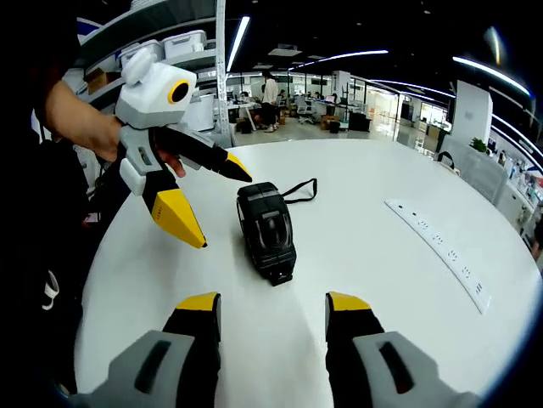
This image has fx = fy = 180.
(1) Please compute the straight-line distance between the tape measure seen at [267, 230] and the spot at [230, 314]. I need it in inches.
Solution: 3.7 inches.
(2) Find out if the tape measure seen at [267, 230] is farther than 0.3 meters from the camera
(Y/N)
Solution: N.
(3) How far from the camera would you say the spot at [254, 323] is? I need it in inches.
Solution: 5.8 inches.
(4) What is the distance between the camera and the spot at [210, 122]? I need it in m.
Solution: 1.135 meters.
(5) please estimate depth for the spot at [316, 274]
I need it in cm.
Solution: 19.3 centimeters.
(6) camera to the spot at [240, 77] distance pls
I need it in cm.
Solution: 476.9 centimeters.
